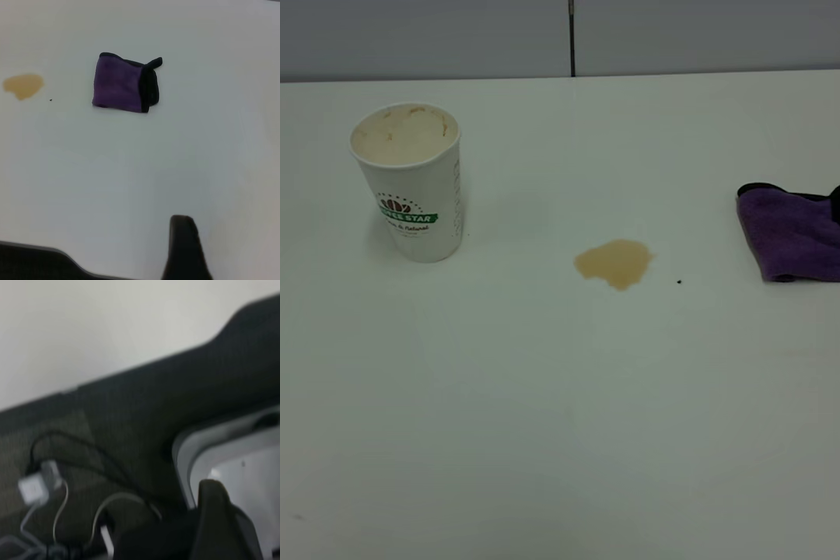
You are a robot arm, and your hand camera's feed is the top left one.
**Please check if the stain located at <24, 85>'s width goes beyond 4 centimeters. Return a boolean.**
true

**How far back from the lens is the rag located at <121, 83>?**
approx. 60.7 centimeters

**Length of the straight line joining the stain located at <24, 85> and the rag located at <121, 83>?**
approx. 16.7 centimeters

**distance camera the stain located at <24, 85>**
approx. 61.5 centimeters

